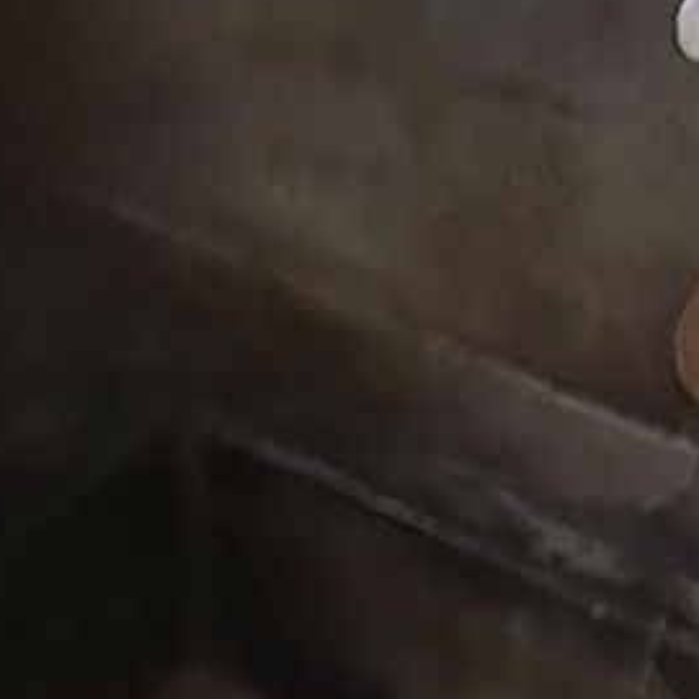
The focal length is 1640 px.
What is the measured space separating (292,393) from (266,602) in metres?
0.140

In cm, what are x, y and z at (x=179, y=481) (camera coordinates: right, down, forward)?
(-9.4, 7.3, 91.3)

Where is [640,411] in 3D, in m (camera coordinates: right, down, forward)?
(0.168, 0.035, 0.942)

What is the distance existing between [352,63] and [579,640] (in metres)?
0.351

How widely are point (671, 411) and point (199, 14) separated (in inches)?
14.27

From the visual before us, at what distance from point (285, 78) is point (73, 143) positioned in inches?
6.09

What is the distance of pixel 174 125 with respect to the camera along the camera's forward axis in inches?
40.19

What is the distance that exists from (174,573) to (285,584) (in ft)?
0.243

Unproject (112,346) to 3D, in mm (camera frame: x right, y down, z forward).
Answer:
(-150, -2, 1038)

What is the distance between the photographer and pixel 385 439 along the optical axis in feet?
3.136

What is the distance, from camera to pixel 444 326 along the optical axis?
969mm

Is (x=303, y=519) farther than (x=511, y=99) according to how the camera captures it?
Yes

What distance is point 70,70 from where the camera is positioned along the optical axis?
1033mm

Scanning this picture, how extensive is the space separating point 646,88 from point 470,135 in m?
0.119

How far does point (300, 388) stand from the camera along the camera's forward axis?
92.4 cm

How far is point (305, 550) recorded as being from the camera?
97.6 cm

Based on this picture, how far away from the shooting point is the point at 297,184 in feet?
3.181

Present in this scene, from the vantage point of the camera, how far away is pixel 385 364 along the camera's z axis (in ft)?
3.042

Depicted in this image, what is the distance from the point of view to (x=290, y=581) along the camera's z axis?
38.72 inches
